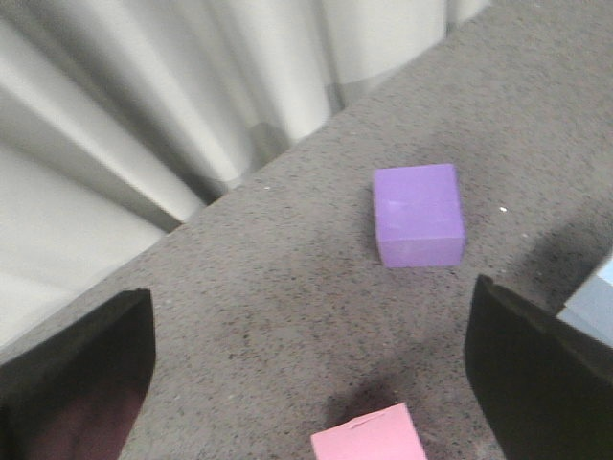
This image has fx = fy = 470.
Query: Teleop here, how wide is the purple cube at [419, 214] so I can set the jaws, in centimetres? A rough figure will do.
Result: About 6 cm.
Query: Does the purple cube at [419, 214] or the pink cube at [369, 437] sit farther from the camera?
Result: That's the purple cube.
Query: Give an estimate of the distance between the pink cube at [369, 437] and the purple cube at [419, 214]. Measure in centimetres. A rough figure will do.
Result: I'd say 15 cm.
